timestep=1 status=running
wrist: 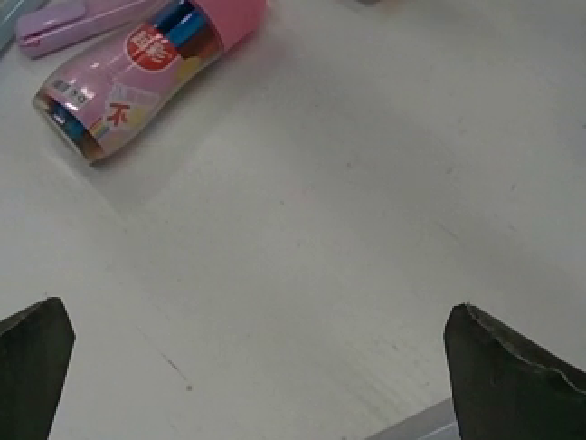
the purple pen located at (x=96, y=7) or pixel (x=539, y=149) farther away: the purple pen located at (x=96, y=7)
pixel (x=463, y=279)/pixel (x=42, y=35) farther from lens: pixel (x=42, y=35)
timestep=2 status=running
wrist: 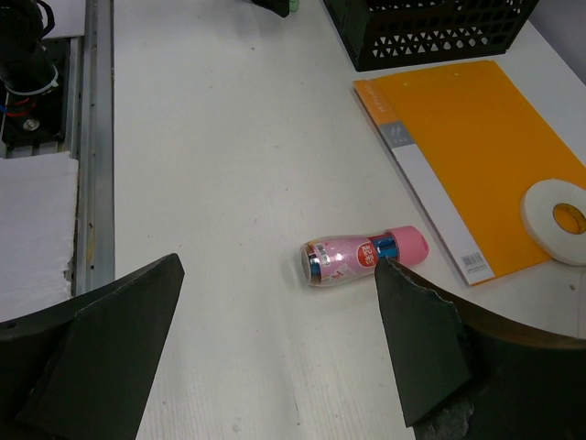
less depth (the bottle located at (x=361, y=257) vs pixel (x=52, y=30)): the bottle located at (x=361, y=257)
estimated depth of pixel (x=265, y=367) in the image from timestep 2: 0.336 metres
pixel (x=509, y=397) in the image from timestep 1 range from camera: 0.110 metres
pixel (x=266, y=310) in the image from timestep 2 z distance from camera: 0.362 metres
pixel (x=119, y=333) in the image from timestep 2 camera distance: 0.098 metres
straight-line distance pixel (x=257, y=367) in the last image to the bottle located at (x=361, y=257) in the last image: 0.144 metres
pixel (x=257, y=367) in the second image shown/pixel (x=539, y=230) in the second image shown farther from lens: pixel (x=539, y=230) in the second image shown
